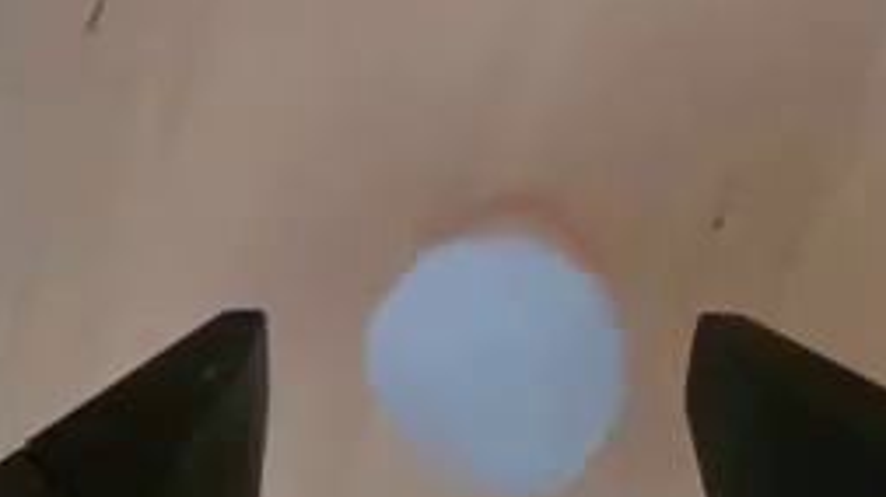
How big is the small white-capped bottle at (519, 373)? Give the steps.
Actual size ≈ 2.7 cm
Edge pixels: (394, 280), (604, 437)
Size in pixels = √((604 - 394)² + (437 - 280)²) = 262 px
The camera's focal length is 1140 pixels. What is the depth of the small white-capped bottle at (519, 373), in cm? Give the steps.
Depth = focal length · actual size / size in pixels = 1140 · 2.7 / 262 = 11.7 cm
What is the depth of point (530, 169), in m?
0.176
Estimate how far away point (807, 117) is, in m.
0.169
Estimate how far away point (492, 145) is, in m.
0.177
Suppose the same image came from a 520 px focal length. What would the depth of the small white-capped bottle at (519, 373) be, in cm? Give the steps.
Depth = focal length · actual size / size in pixels = 520 · 2.7 / 262 = 5.4 cm
